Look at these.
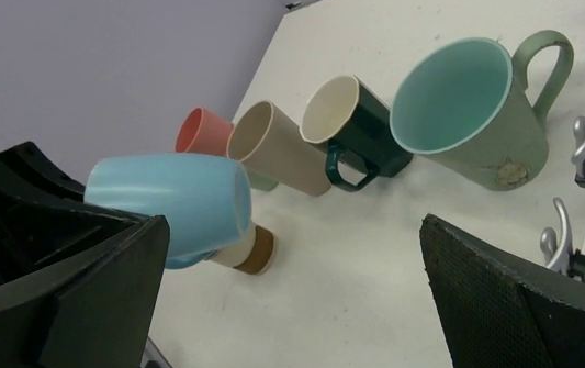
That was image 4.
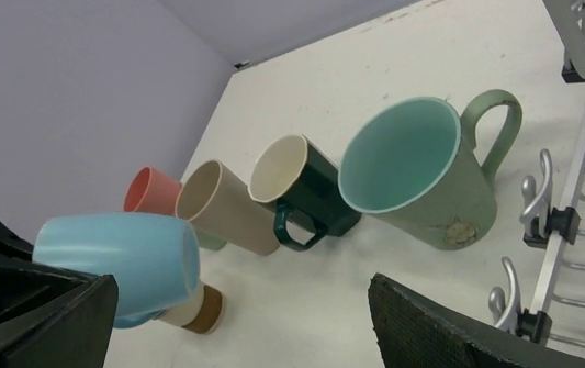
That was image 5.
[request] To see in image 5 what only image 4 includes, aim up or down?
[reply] down
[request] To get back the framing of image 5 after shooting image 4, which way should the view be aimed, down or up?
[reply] up
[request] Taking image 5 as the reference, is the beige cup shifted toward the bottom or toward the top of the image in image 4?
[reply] toward the top
